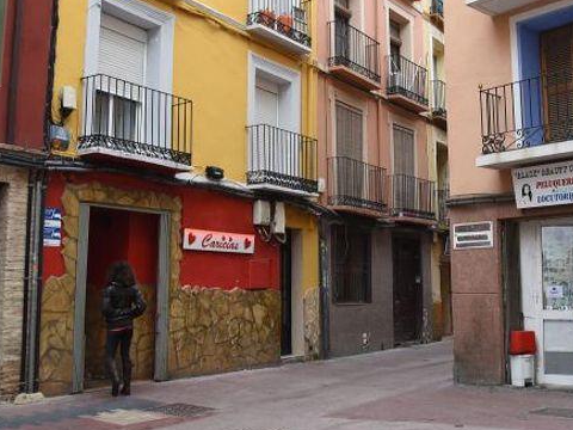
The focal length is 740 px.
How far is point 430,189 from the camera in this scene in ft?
63.4

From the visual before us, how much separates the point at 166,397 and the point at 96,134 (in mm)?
3873

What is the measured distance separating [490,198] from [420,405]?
10.7 ft

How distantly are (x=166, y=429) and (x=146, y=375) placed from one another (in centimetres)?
399

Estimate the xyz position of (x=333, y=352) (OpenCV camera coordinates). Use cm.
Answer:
(101, 290, 1576)

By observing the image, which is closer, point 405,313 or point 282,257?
point 282,257

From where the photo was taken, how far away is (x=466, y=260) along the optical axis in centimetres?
1093

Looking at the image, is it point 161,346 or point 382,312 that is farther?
point 382,312

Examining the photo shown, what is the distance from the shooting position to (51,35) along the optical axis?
1069 centimetres

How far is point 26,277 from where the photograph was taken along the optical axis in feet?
33.2

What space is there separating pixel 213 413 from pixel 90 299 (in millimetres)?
3750

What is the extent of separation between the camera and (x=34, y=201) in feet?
33.7

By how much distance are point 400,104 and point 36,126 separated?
10.4 meters

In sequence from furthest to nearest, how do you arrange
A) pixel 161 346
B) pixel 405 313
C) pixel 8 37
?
pixel 405 313
pixel 161 346
pixel 8 37

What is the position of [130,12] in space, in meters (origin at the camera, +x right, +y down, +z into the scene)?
(-2.45, -3.20, 11.87)

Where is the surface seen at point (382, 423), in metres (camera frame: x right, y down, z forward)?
(1.04, 2.23, 8.01)

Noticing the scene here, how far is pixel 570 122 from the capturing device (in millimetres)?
10027

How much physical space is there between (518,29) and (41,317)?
7809mm

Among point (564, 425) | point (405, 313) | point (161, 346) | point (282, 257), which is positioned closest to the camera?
point (564, 425)

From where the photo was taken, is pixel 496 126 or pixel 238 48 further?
pixel 238 48

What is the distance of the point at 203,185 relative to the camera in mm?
12821

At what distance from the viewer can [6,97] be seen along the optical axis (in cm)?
1009

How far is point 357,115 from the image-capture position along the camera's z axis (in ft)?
57.0
